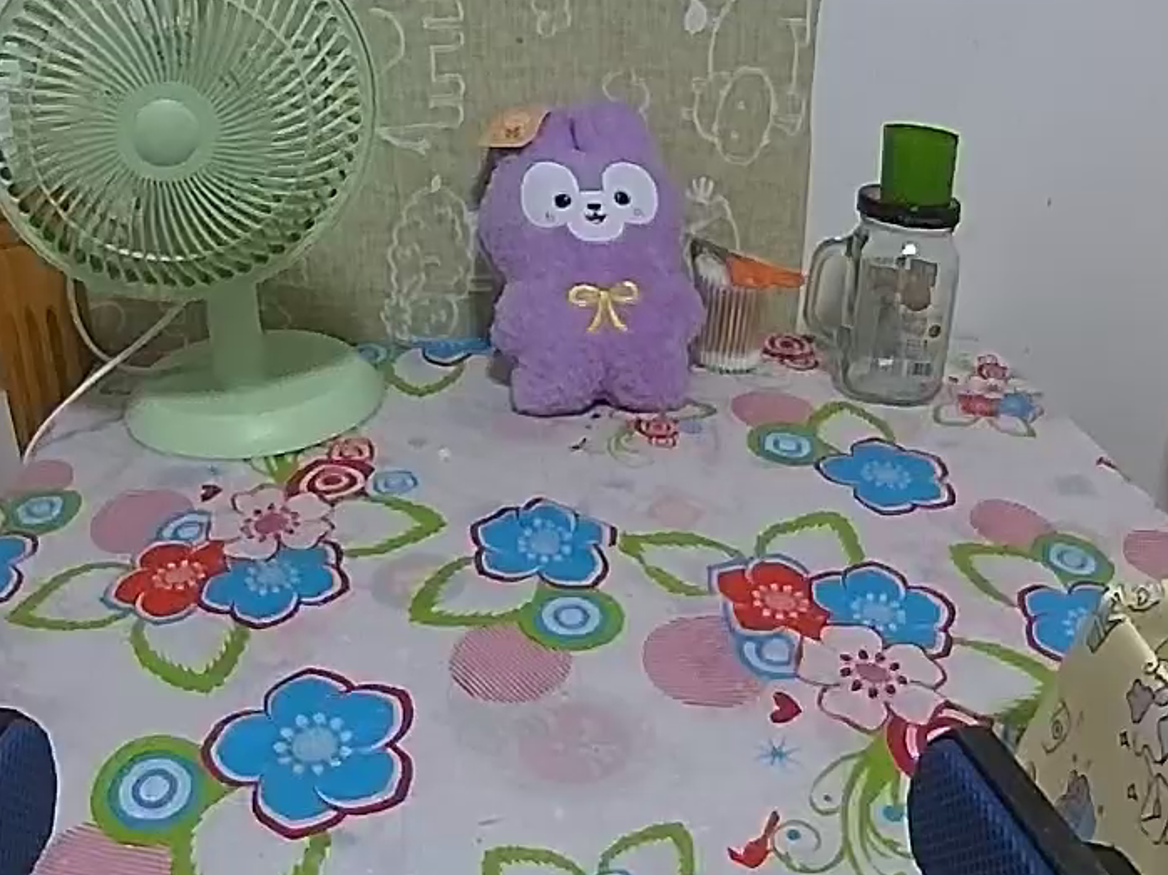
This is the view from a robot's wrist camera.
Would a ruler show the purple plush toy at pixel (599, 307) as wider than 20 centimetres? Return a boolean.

False

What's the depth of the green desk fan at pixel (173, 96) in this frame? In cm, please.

Estimated at 47.9 centimetres.

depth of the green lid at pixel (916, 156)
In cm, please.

Estimated at 60.7 centimetres.

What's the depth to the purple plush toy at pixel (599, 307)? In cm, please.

Looks like 64.2 centimetres.

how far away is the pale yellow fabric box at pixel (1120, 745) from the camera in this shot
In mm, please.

Somewhere near 275 millimetres.

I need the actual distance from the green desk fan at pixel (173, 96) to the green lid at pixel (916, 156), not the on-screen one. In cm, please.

That's roughly 45.3 centimetres.

